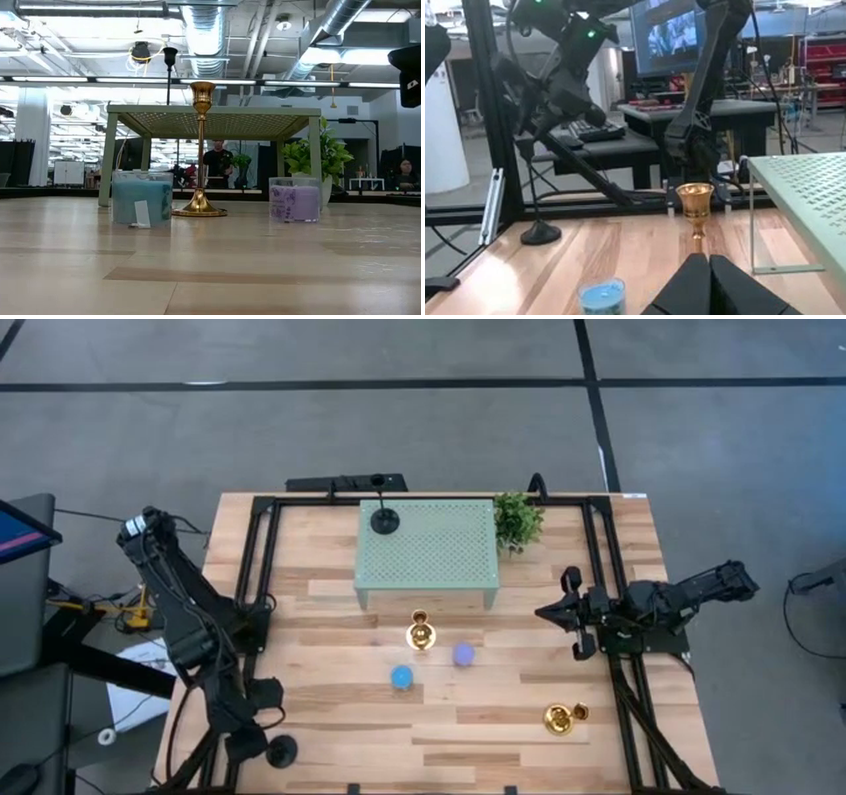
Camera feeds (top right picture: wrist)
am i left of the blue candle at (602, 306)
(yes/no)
No
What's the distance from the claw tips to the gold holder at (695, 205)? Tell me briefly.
The gold holder at (695, 205) is 8.8 inches away.
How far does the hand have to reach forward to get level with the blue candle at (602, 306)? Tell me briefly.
The blue candle at (602, 306): 9.5 inches.
